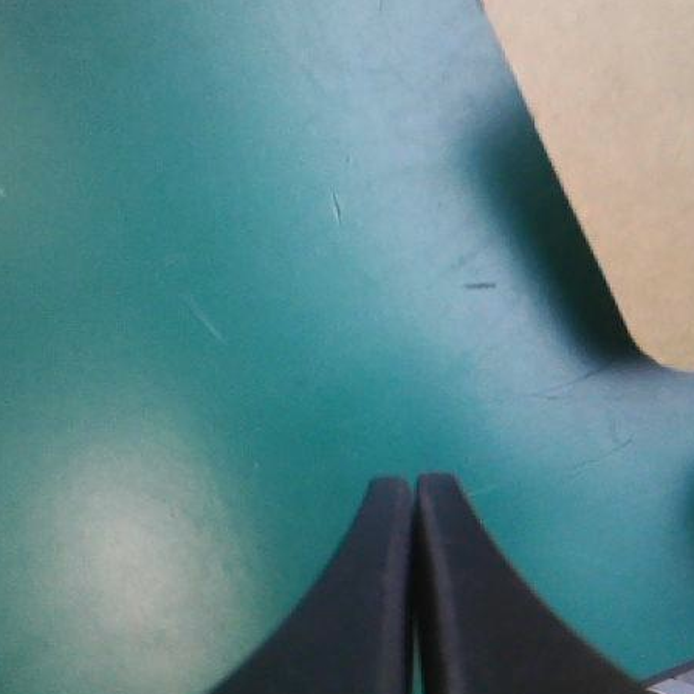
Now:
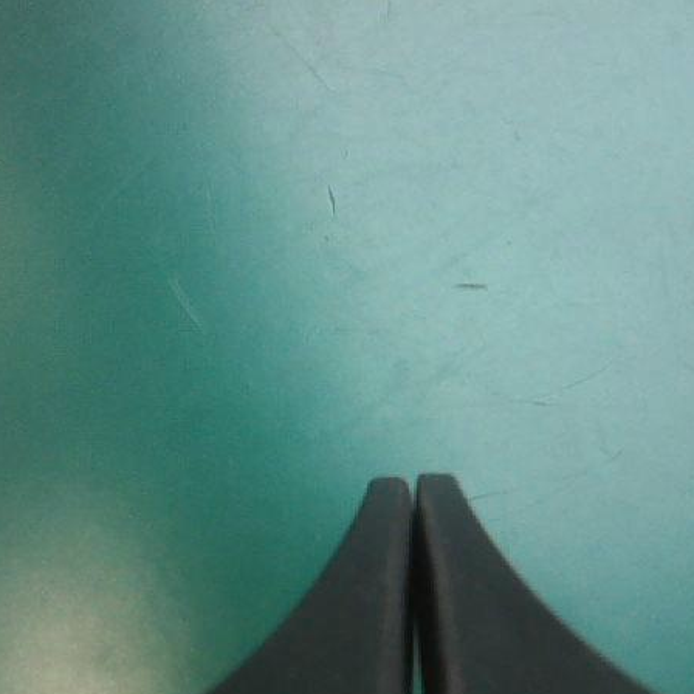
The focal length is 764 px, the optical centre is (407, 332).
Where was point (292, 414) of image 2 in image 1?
[312, 420]
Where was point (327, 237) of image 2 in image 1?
[334, 244]
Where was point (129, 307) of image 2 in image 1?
[149, 325]
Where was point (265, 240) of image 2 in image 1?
[274, 251]
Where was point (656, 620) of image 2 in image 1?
[667, 595]
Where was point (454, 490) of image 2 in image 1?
on the gripper
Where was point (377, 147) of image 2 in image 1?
[377, 148]
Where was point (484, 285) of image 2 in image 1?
[490, 283]
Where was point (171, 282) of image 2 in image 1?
[186, 298]
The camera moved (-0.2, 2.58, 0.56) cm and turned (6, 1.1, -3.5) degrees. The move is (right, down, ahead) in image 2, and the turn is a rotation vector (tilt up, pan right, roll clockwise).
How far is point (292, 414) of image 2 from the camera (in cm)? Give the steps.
Match in image 1: (312, 420)
Lens distortion: small
Corrected for the turn = (312, 420) rotated by (-6, -1.1, 3.5) degrees = (287, 496)
Disparity in y = 496 − 414 = 82 px
Pixels from centre = 496 − 332 = 164 px
Depth = (focal length × move down − pixels from centre × move ahead) ÷ disparity = (764 × 2.58 − 164 × 0.56) ÷ 82 = (1971.12 − 91.84) ÷ 82 = 1879.28 ÷ 82 = 22.9 cm
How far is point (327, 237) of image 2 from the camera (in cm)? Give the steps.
Match in image 1: (334, 244)
Lens distortion: small
Corrected for the turn = (334, 244) rotated by (-6, -1.1, 3.5) degrees = (323, 320)
Disparity in y = 320 − 237 = 83 px
Pixels from centre = 320 − 332 = -12 px
Depth = (focal length × move down − pixels from centre × move ahead) ÷ disparity = (764 × 2.58 − (-12) × 0.56) ÷ 83 = (1971.12 − (-6.72)) ÷ 83 = 1977.84 ÷ 83 = 23.8 cm
